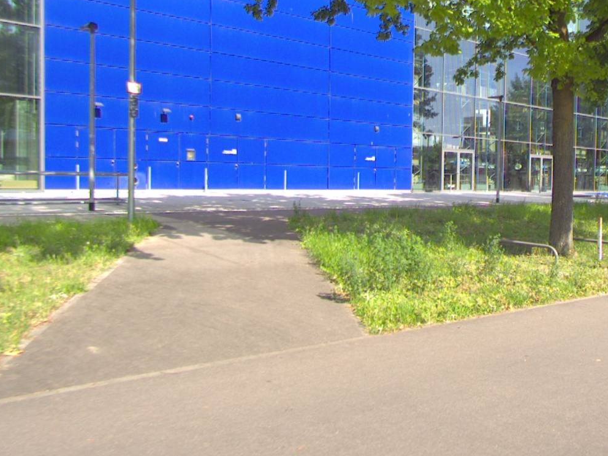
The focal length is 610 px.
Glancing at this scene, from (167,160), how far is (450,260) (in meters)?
16.8

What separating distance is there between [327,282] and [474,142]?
27643 millimetres

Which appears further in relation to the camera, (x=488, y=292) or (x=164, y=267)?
(x=164, y=267)

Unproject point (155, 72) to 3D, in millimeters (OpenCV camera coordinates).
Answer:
(-5296, -5479, 22912)

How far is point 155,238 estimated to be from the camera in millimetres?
10315

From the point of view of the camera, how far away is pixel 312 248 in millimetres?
9040

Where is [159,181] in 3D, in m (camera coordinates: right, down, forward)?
(-5.23, -1.68, 23.27)

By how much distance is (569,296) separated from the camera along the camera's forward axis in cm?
725

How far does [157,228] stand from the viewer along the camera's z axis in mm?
11442

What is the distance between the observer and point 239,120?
2484 cm

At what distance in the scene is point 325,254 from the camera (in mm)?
8333

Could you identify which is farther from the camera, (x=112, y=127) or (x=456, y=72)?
(x=112, y=127)

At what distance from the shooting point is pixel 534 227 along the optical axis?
586 inches

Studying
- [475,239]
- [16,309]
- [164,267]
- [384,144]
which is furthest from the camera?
[384,144]

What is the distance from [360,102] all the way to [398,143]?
3.04 m

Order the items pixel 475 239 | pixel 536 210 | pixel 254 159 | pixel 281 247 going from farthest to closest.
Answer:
pixel 254 159
pixel 536 210
pixel 475 239
pixel 281 247

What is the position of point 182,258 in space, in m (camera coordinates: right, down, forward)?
(-1.61, 0.39, 8.61)

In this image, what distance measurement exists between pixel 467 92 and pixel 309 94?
34.6 feet

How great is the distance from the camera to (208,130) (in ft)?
79.3

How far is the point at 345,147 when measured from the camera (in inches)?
1101

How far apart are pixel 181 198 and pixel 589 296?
570 inches

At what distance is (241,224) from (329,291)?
5.59 meters

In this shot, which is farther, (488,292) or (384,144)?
(384,144)
